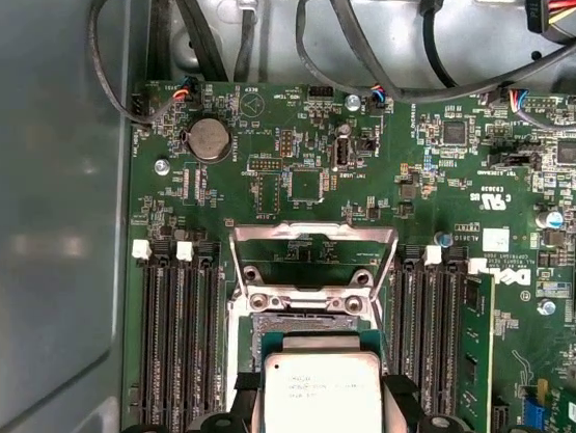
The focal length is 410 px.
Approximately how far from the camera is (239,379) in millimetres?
140

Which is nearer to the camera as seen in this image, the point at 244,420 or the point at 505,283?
the point at 244,420

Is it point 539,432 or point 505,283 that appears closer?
point 539,432

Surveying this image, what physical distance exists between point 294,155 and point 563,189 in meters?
0.137

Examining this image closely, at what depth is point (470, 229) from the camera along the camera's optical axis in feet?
0.670

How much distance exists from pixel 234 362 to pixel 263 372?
6.2cm

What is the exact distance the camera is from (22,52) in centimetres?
12.7

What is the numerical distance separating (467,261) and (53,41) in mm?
194

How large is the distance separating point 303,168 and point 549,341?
15.1 cm

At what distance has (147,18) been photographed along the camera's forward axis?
0.721 ft

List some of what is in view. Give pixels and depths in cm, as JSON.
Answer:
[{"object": "cpu cover", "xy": [312, 231], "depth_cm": 20.2}]

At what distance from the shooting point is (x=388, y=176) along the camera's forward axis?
0.205 meters

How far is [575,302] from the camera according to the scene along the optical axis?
0.666 feet

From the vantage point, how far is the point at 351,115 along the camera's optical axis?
0.676ft

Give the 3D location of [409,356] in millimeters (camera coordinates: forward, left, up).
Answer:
(201, -60, -69)

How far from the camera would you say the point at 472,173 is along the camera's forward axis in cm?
20.4

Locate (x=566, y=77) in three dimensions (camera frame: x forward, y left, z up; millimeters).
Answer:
(217, -150, 75)
